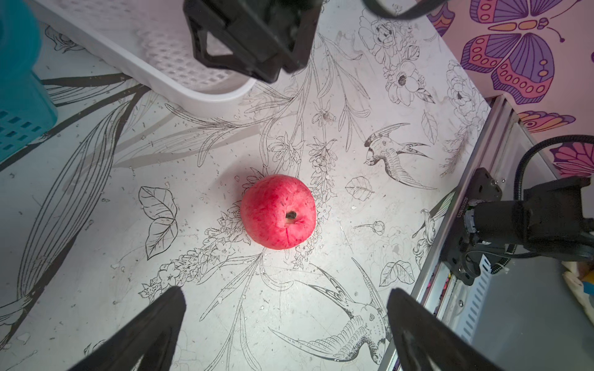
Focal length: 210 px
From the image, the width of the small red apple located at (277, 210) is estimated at 0.069 meters.
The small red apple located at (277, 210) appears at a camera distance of 0.177 meters.
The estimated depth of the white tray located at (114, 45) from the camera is 0.158 meters.
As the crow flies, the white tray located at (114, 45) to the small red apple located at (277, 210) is 0.173 meters.
